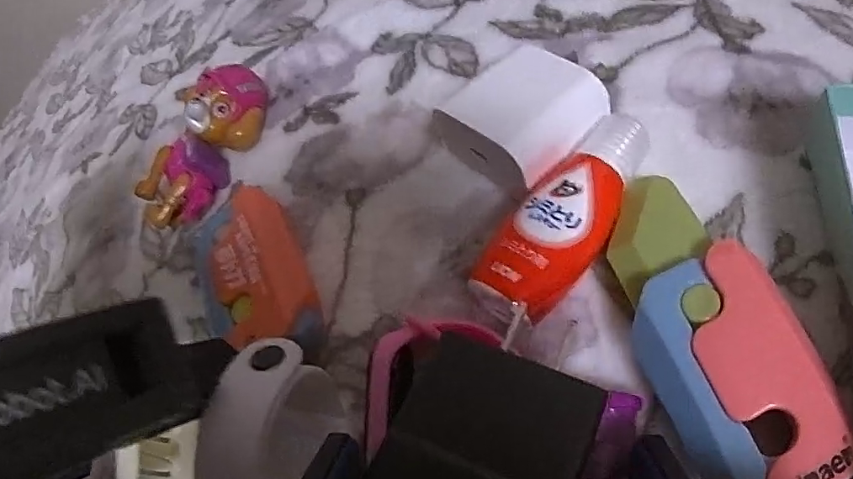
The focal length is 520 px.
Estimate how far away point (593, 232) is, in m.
0.138
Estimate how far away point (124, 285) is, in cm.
20.0
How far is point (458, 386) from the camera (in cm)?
10.1
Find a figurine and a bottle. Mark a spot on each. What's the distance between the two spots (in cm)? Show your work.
Figurine: at (225, 106), depth ~ 19.5 cm
Bottle: at (543, 250), depth ~ 13.5 cm
Gap across the image ~ 14.9 cm
Depth gap = 19.5 - 13.5 = 6.0 cm
Distance = sqrt(gap across the image**2 + depth gap**2) = sqrt(14.9**2 + 6.0**2) = 16.1 cm
